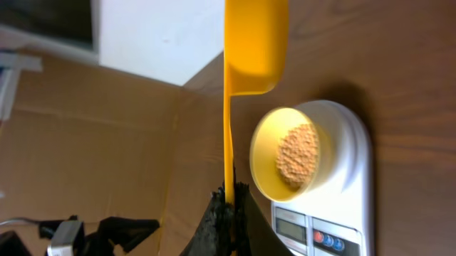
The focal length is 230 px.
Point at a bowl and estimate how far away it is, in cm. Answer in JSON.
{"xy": [283, 118], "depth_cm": 31.5}
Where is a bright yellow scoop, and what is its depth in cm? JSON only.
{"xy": [255, 17], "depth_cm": 11.1}
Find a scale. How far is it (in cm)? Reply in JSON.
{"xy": [323, 221], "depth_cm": 29.2}
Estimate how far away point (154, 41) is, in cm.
72.6
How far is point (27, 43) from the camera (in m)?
0.85
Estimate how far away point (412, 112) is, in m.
0.25
